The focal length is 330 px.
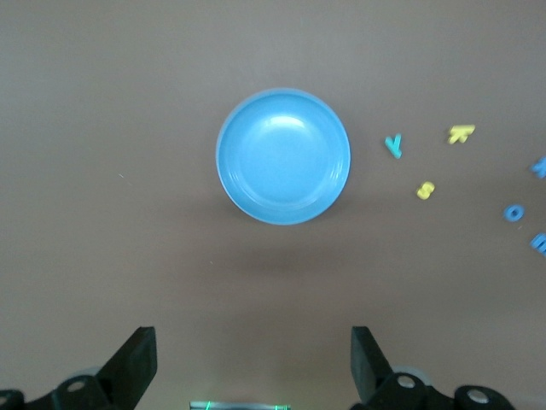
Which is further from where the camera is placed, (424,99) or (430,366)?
(430,366)

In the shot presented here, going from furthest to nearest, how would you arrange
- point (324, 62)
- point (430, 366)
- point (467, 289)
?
point (430, 366)
point (467, 289)
point (324, 62)

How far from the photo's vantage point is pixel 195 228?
54.5 cm

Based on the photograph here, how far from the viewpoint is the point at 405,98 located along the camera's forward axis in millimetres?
485

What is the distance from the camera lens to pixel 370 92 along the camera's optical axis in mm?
485

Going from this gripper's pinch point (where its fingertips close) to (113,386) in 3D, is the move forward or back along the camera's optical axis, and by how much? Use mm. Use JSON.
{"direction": "back", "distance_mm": 50}

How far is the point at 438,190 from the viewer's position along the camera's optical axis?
51.7 centimetres

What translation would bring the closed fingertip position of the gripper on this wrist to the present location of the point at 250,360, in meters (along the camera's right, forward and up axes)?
(-0.036, 0.440, -0.215)

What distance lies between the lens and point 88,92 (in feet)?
1.631

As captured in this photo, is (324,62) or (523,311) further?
(523,311)

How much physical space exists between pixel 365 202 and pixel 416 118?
0.478 feet

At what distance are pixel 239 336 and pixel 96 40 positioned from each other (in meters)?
0.527

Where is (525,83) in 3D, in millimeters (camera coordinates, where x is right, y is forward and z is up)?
(361, 474, 181)

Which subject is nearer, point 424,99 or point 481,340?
point 424,99

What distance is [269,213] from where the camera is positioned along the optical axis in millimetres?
517

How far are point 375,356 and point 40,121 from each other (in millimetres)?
592

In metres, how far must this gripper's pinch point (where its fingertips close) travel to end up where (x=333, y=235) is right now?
0.392

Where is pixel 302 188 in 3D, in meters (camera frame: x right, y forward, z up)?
(0.042, 0.518, 0.032)

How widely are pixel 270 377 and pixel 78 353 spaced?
361 millimetres

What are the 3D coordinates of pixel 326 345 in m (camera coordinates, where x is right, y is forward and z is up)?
(0.091, 0.591, -0.245)

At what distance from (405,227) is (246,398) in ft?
1.421

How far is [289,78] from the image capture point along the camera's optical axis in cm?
48.4

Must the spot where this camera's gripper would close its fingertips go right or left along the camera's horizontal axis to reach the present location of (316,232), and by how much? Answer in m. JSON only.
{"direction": "right", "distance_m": 0.076}

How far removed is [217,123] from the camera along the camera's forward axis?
0.502 meters

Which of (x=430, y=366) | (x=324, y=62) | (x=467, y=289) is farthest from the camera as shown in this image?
(x=430, y=366)

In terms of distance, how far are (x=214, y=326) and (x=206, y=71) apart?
0.426 m

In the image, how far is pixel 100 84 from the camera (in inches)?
19.42
